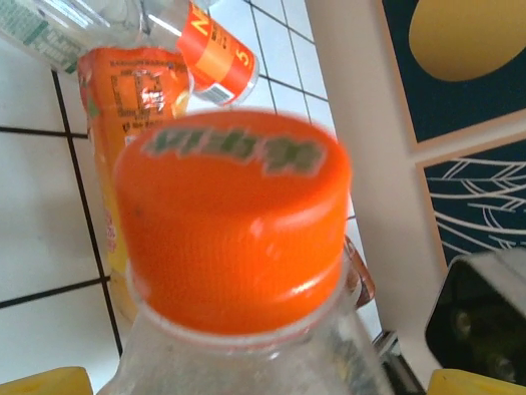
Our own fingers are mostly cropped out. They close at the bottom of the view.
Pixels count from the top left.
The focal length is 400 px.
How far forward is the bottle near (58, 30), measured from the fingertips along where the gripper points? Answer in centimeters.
19.3 centimeters.
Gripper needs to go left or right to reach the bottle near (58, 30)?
Left.
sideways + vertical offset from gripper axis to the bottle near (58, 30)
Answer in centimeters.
11.7 centimeters to the left, 8.1 centimeters up.
